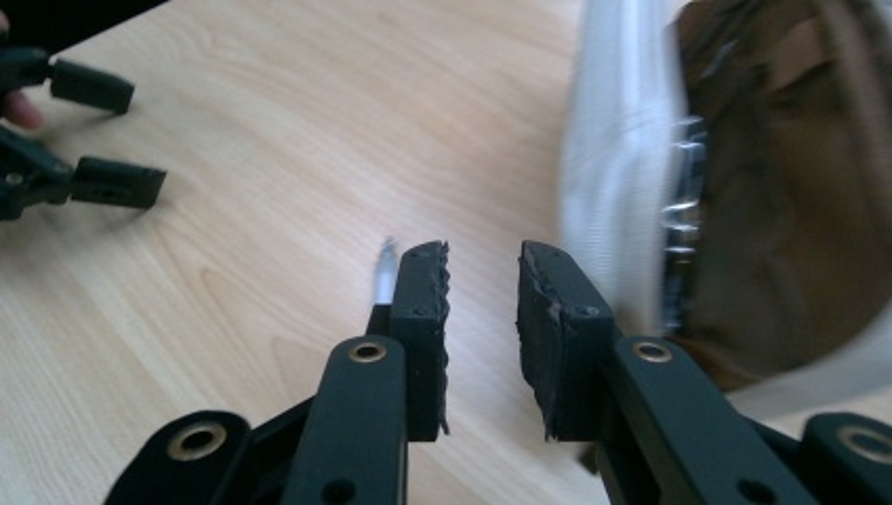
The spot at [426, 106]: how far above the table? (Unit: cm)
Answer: 0.0 cm
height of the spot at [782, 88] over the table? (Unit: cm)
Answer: 7.5 cm
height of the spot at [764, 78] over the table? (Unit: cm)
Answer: 7.0 cm
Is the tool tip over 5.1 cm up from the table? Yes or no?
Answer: yes
